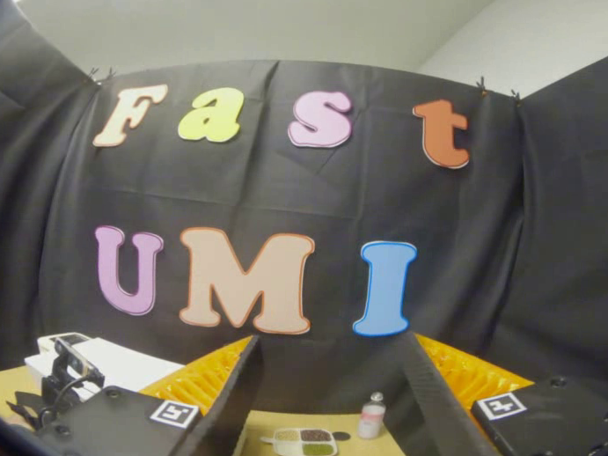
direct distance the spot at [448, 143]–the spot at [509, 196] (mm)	282
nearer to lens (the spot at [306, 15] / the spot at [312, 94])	spot at [312, 94]
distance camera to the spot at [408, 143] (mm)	792
